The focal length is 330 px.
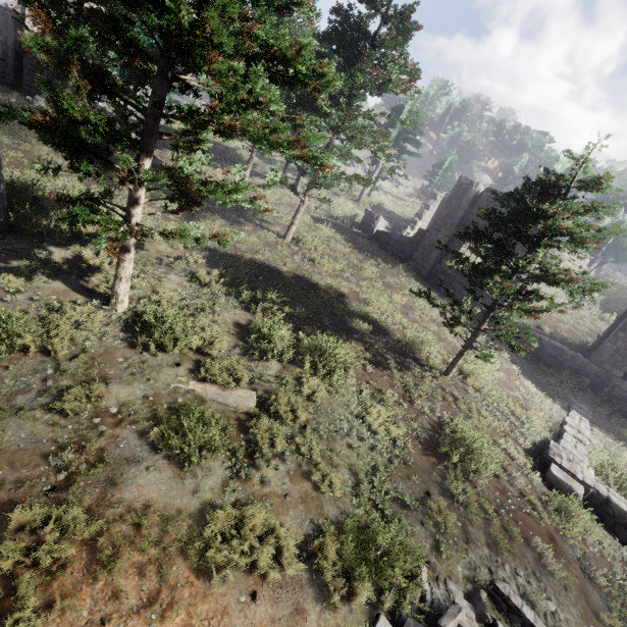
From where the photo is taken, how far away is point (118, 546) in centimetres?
430

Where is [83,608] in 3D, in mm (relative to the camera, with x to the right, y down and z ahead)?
(-2624, 3353, 3704)

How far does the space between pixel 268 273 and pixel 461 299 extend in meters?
13.0

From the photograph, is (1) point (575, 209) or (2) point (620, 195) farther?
(2) point (620, 195)

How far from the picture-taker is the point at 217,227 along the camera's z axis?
14.5 metres

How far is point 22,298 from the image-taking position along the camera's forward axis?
7347 millimetres

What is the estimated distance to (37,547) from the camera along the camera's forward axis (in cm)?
387

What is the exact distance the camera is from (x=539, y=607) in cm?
632

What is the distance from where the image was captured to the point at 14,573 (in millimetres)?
3755

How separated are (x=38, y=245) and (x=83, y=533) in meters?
8.04

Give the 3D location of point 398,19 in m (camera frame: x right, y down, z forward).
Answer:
(3.27, -11.35, 12.58)

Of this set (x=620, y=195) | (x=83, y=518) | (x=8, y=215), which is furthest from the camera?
(x=620, y=195)

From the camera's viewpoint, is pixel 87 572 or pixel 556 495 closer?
pixel 87 572

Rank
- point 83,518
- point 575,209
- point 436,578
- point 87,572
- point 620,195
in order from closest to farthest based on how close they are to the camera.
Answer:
1. point 87,572
2. point 83,518
3. point 436,578
4. point 575,209
5. point 620,195

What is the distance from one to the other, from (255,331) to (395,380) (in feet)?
15.9

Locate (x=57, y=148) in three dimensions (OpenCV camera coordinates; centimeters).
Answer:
(-490, -317, 618)

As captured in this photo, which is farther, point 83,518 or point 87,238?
point 87,238

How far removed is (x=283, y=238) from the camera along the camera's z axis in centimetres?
1703

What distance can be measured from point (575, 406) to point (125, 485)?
17.8 m

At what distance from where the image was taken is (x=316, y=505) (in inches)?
242

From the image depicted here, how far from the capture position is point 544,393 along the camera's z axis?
14909mm

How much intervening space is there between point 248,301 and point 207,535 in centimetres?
707

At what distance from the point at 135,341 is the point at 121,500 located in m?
3.69
